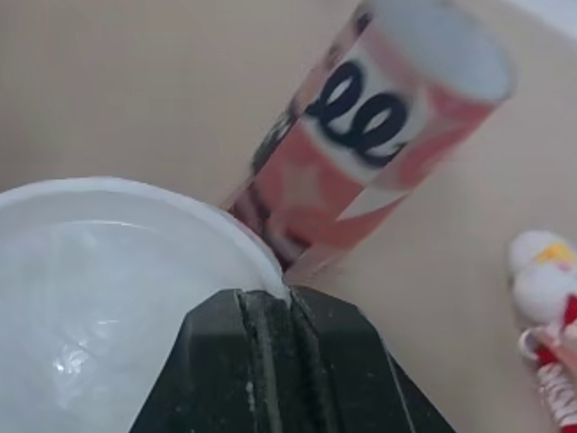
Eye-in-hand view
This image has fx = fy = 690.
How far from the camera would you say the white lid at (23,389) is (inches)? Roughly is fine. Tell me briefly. From the viewpoint of this photo, the white lid at (23,389) is 4 in away.
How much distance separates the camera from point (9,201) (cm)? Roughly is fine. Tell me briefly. The z-distance from the camera to point (9,201) is 10 cm.
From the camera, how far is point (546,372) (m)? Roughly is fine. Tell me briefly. From the viewpoint of this photo, point (546,372) is 0.41 m away.
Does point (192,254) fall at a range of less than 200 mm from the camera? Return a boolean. True
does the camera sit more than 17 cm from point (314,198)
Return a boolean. True
